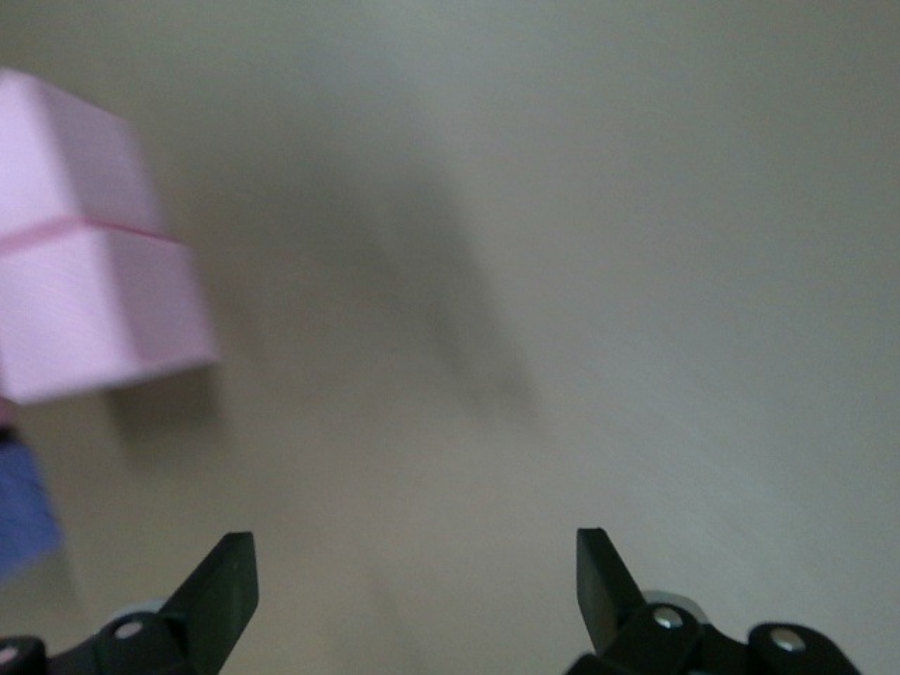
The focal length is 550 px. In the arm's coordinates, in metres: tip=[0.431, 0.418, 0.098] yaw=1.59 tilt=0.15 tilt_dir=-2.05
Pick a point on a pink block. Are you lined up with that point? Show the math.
Pink block: at (101, 303)
Going straight down, the gripper lands at: (456, 452)
Error right in the picture ≈ -0.131 m
Error up in the picture ≈ 0.074 m
Picture right, in the arm's axes = (cos(yaw), sin(yaw)) = (cos(1.59), sin(1.59)) = (-0.019, 1.000)
Picture up, in the arm's axes = (-sin(yaw), cos(yaw)) = (-1.000, -0.019)
Move = error right × picture right + error up × picture up = -0.131 × (-0.019, 1.000) + 0.074 × (-1.000, -0.019) = (-0.072, -0.132) m
Goal = tip + move = (0.431, 0.418) + (-0.072, -0.132) = (0.359, 0.286) m
Distance to move = √((-0.072)² + (-0.132)²) = 0.150 m
Lined up (within 0.02 m)? 0.150 ≥ 0.02, so no
